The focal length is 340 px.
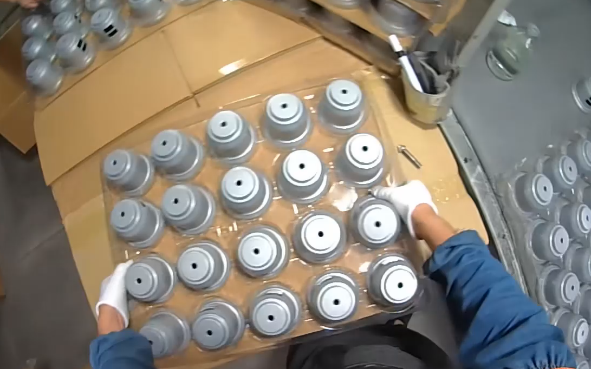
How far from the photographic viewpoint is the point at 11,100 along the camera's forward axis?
3.652 feet

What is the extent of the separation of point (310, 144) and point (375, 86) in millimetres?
182

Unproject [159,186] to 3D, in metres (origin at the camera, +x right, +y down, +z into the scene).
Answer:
(-0.262, 0.001, 0.613)

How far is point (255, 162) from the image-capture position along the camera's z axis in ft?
1.979

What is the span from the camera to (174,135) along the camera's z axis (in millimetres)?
542

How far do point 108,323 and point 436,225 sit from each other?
20.48 inches

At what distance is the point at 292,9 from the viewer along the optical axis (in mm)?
642

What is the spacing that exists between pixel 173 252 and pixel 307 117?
0.351m

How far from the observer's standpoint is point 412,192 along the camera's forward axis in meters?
0.507

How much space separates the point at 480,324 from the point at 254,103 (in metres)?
0.526

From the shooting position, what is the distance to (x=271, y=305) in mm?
490

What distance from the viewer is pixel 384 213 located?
0.507m

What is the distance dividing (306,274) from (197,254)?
7.55 inches

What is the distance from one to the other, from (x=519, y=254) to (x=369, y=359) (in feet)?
1.274

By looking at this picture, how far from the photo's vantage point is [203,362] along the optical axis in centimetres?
53.3

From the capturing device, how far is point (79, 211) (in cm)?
59.3

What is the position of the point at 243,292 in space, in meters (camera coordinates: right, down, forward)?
(-0.092, 0.193, 0.569)

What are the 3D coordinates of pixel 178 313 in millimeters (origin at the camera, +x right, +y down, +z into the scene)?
(-212, 236, 552)
